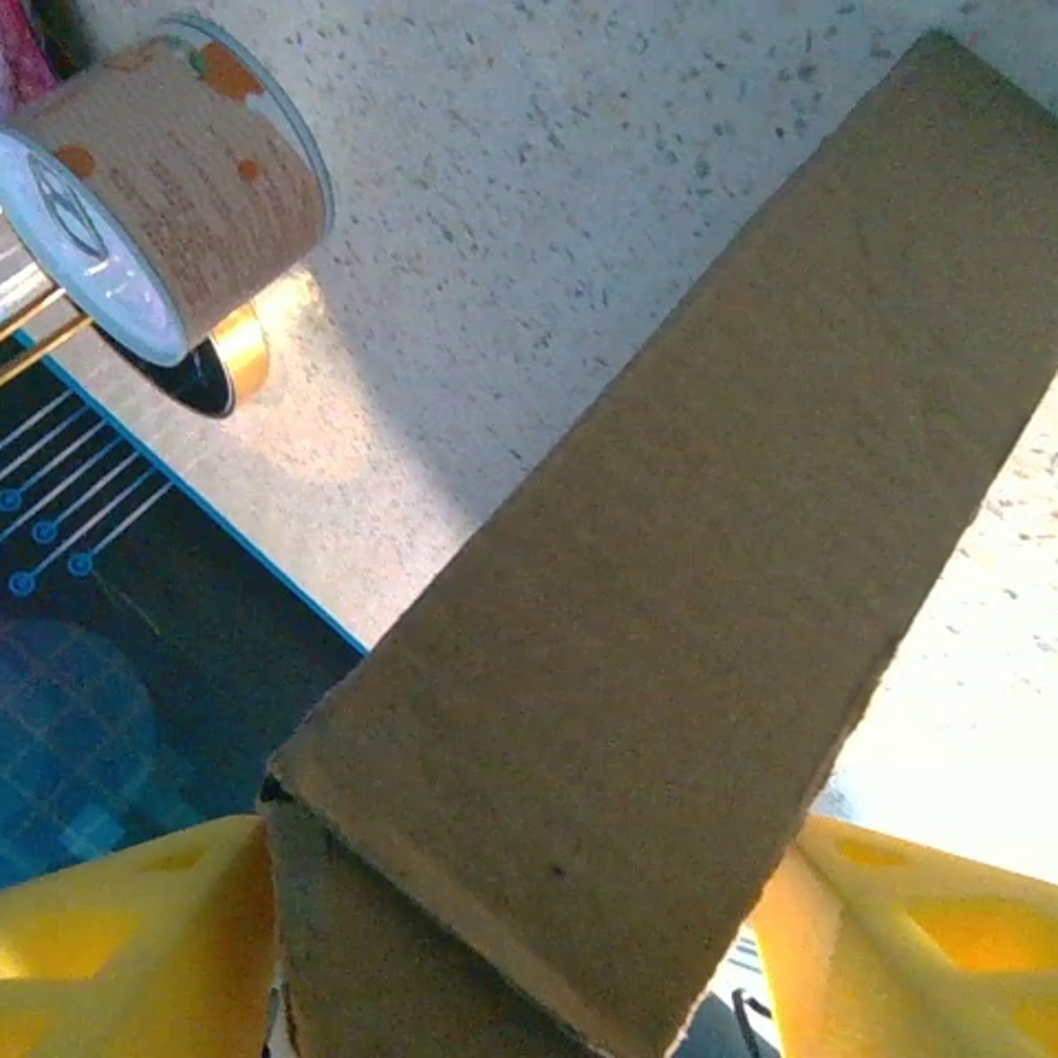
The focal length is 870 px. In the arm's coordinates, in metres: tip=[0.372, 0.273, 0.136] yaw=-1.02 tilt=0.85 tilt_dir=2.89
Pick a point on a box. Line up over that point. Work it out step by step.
Box: pixel (724, 574)
Spot straight below the gripper: (983, 245)
Offset right in the picture ≈ 0.003 m
Offset up in the picture ≈ 0.025 m, ignoring height (the point only appears below the landing spot because of the viewpoint)
Picture right, in the arm's axes = (cos(yaw), sin(yaw)) = (cos(-1.02), sin(-1.02)) = (0.523, -0.852)
Picture up, in the arm's axes = (-sin(yaw), cos(yaw)) = (0.852, 0.523)
Move = offset right * picture right + offset up * picture up = 0.003 * (0.523, -0.852) + 0.025 * (0.852, 0.523) = (0.023, 0.011) m
Target = tip + move = (0.372, 0.273) + (0.023, 0.011) = (0.395, 0.284) m
Distance to move = sqrt(0.023^2 + 0.011^2) = 0.025 m
Lined up to begin with (within 0.02 m)? 0.025 >= 0.02, so no
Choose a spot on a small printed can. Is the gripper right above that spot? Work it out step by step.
Small printed can: pixel (162, 186)
Spot straight below the gripper: (983, 245)
Offset right in the picture ≈ -0.177 m
Offset up in the picture ≈ -0.037 m, ignoring height (the point only appears above the landing spot because of the viewpoint)
Picture right, in the arm's axes = (cos(yaw), sin(yaw)) = (cos(-1.02), sin(-1.02)) = (0.523, -0.852)
Picture up, in the arm's axes = (-sin(yaw), cos(yaw)) = (0.852, 0.523)
Move = offset right * picture right + offset up * picture up = -0.177 * (0.523, -0.852) + (-0.037) * (0.852, 0.523) = (-0.124, 0.131) m
Target = tip + move = (0.372, 0.273) + (-0.124, 0.131) = (0.248, 0.404) m
Distance to move = sqrt((-0.124)^2 + 0.131^2) = 0.180 m
Lined up (within 0.02 m)? 0.180 >= 0.02, so no
